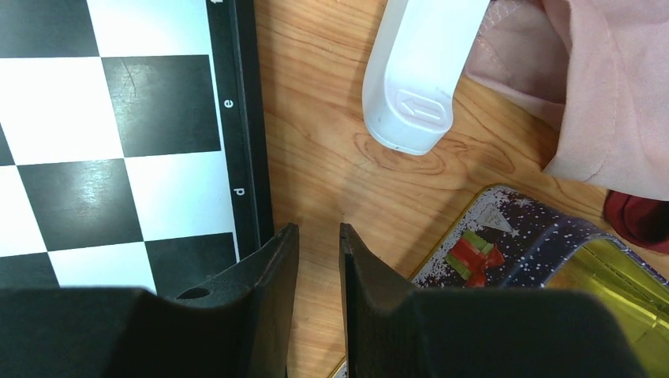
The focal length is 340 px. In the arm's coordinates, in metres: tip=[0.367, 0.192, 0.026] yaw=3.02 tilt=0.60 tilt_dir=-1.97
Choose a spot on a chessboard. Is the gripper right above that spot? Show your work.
Chessboard: at (136, 205)
Where the gripper would land: (316, 226)
Gap right in the image ~ -0.073 m
Gap up in the image ~ 0.016 m
Image right, in the arm's axes = (cos(yaw), sin(yaw)) = (cos(3.02), sin(3.02)) = (-0.993, 0.121)
Image up, in the arm's axes = (-sin(yaw), cos(yaw)) = (-0.121, -0.993)
Move = gap right * image right + gap up * image up = -0.073 * (-0.993, 0.121) + 0.016 * (-0.121, -0.993) = (0.071, -0.025) m
Target = tip + move = (0.367, 0.192) + (0.071, -0.025) = (0.438, 0.167) m
Distance to move = sqrt(0.071**2 + (-0.025)**2) = 0.075 m
Lined up (within 0.02 m)? 0.075 >= 0.02, so no
